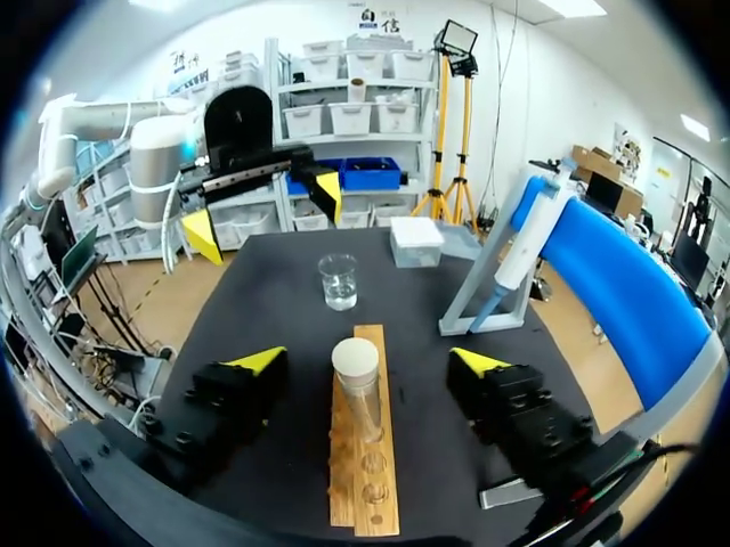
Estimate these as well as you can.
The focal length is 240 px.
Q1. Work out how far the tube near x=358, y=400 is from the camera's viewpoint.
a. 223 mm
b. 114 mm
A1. b

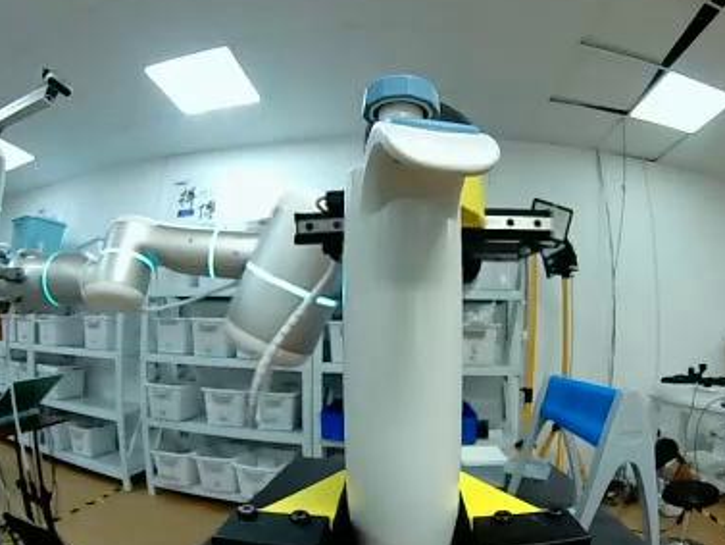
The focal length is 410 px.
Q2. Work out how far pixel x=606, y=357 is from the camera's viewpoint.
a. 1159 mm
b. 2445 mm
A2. b

